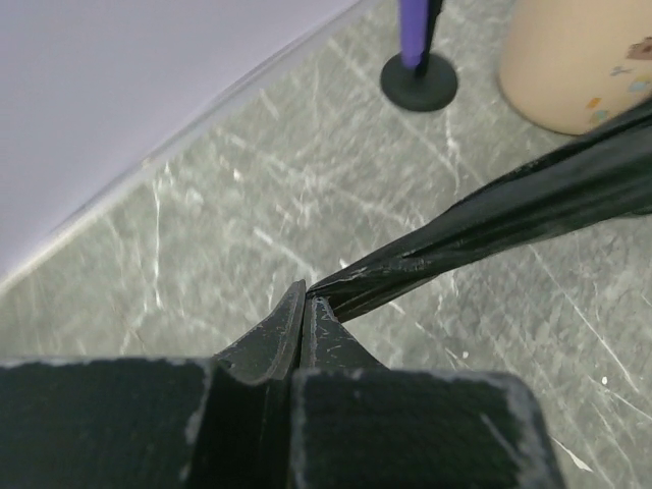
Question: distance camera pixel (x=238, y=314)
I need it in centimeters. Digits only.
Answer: 45.4

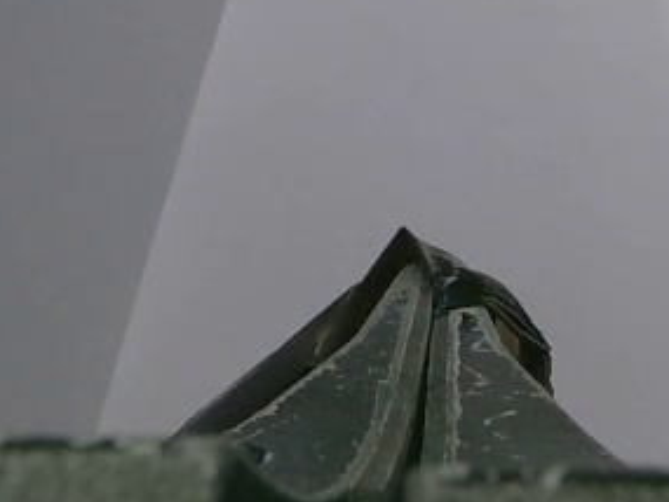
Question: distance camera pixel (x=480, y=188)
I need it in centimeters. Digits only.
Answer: 75.2

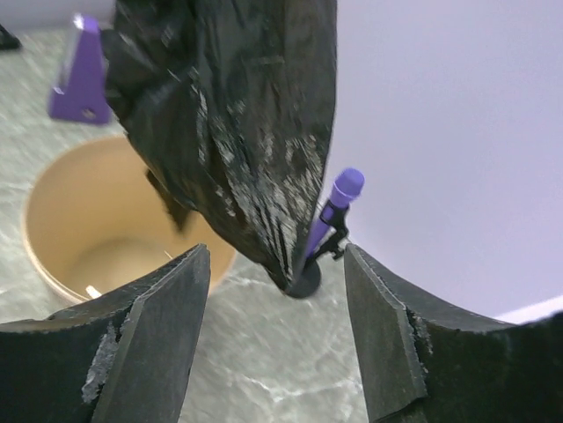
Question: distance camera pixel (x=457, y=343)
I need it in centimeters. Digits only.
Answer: 5.0

